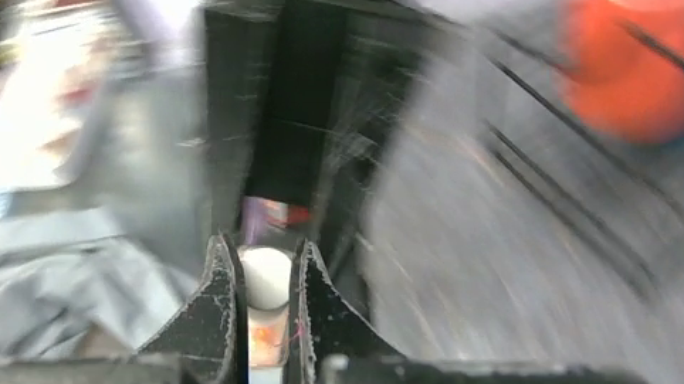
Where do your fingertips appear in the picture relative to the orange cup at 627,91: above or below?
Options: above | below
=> below
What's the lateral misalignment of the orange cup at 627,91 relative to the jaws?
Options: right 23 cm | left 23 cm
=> right 23 cm
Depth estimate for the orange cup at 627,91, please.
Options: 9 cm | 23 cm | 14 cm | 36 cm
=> 36 cm
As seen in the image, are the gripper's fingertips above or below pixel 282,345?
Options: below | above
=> above
